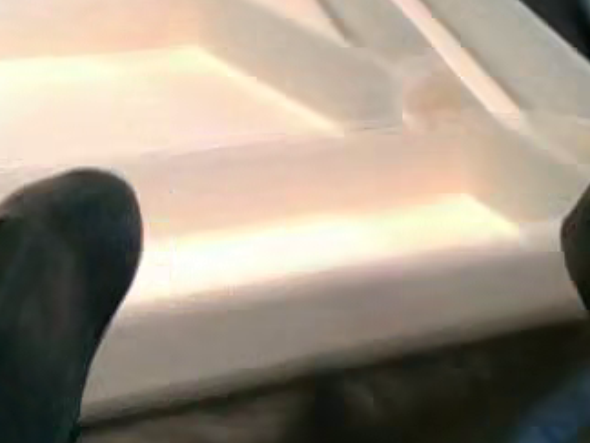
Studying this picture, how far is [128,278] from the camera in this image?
101mm

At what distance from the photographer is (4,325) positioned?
0.07 m

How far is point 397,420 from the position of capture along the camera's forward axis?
0.563ft

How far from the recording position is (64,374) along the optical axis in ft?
0.26

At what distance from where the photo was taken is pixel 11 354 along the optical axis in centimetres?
6.7

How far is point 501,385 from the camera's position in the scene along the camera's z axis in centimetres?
17.7

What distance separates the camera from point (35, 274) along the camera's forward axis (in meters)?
0.07

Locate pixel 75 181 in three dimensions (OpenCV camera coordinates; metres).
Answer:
(-0.027, -0.005, 0.091)

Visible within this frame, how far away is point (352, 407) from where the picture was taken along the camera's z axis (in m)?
0.17

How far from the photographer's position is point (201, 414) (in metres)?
0.17
